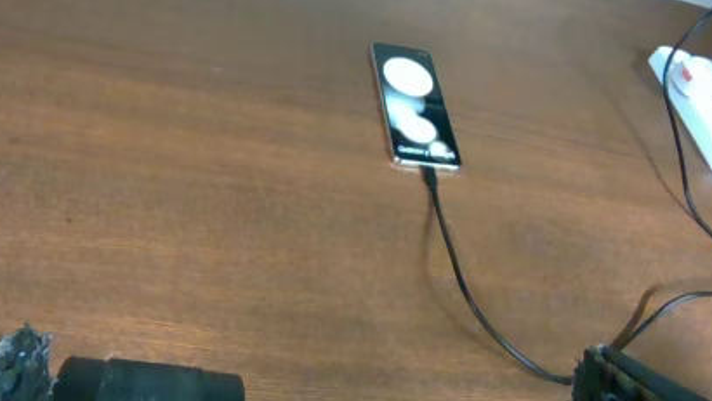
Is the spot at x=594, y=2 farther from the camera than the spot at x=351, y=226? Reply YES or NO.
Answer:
YES
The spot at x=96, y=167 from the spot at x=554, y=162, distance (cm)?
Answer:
45.0
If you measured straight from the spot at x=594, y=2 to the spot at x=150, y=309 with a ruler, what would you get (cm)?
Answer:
80.0
